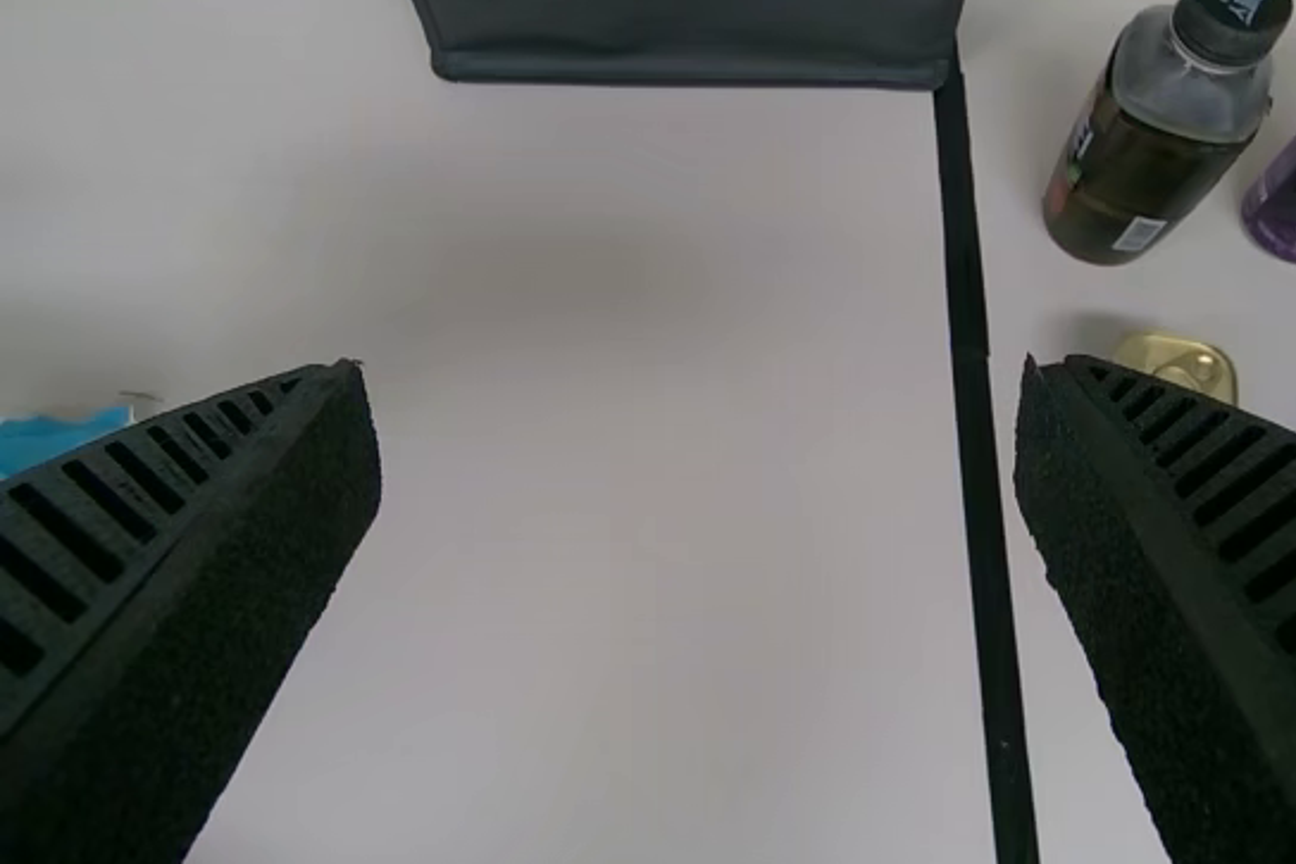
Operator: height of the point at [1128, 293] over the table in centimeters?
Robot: 0.0
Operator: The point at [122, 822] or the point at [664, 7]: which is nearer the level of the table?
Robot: point at [664, 7]
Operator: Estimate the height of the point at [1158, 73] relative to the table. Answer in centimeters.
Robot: 13.4
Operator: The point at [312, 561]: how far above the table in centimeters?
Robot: 34.0
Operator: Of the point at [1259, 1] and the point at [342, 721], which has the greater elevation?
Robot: point at [1259, 1]
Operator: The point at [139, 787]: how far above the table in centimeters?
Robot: 36.1
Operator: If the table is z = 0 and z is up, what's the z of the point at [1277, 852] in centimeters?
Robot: 37.0
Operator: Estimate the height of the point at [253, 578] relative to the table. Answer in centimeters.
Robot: 35.2
